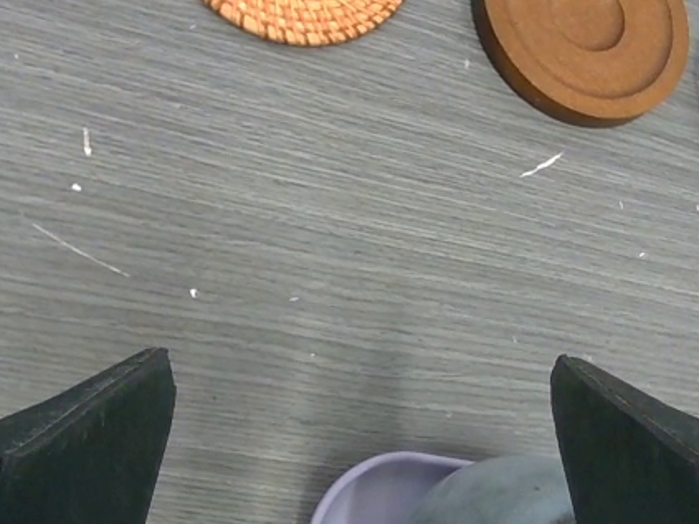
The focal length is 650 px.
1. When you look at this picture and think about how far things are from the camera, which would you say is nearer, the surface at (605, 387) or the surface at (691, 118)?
surface at (605, 387)
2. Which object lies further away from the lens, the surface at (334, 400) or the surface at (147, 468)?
surface at (334, 400)
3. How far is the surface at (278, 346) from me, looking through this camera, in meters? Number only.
0.239
